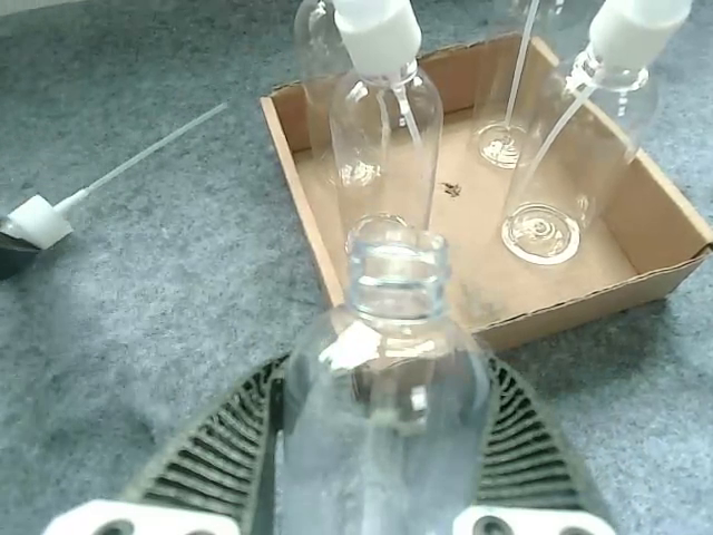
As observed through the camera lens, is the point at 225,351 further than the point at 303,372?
Yes

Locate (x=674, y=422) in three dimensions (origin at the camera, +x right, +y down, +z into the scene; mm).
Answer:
(125, 63, 206)

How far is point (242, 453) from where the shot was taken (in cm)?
9.1

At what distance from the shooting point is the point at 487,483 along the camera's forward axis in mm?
87

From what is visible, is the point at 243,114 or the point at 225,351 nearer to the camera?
the point at 225,351

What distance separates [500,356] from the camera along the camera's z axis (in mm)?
223

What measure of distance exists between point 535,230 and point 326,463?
17.4cm

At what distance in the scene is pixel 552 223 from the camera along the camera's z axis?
234 millimetres

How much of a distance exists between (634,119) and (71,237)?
0.266 m

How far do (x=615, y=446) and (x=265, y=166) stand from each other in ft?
0.728

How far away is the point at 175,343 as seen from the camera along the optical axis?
23.0 cm

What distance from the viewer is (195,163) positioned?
29.1 cm

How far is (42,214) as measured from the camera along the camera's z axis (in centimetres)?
24.4

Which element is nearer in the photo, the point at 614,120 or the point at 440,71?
the point at 614,120

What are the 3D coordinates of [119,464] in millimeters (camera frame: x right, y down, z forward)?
(-100, 79, 202)

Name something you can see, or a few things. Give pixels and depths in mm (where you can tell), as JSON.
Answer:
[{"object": "clear bottle", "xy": [392, 273]}, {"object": "cardboard box", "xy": [292, 167], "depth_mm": 229}]

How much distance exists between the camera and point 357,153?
0.183m

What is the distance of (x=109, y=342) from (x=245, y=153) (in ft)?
0.421
